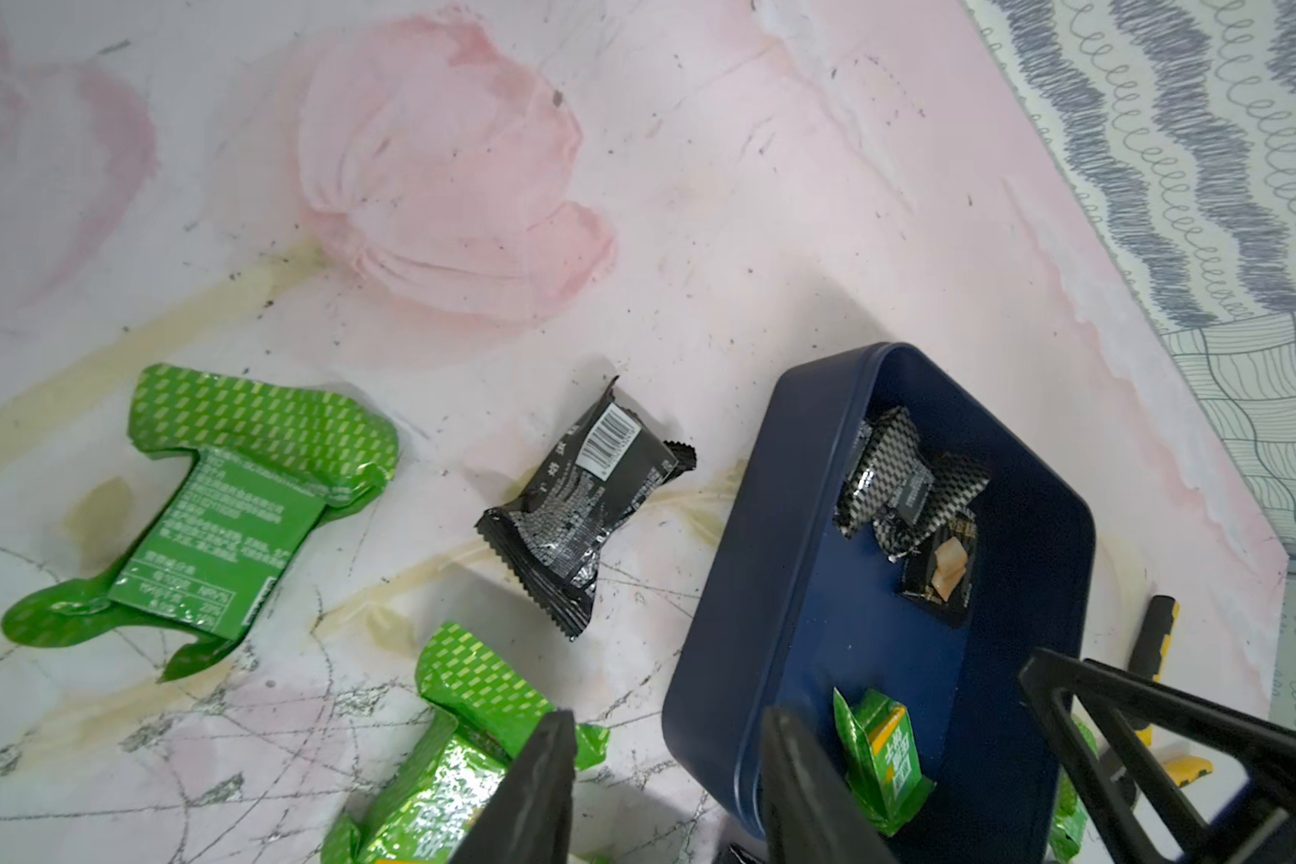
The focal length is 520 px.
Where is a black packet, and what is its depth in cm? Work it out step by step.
Pixel: (610, 461)
Edges: (521, 584), (660, 440)
Size in pixels = √((660 − 521)² + (584 − 440)²) = 200 px
Actual size ≈ 7.0 cm
Distance from the camera = focal length × actual size ÷ size in pixels = 520 × 7.0 ÷ 200 = 18.2 cm
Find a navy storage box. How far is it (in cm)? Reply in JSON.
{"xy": [835, 634], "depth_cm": 26.3}
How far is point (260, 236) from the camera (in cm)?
16.2
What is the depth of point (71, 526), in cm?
14.0
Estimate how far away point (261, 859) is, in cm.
15.4
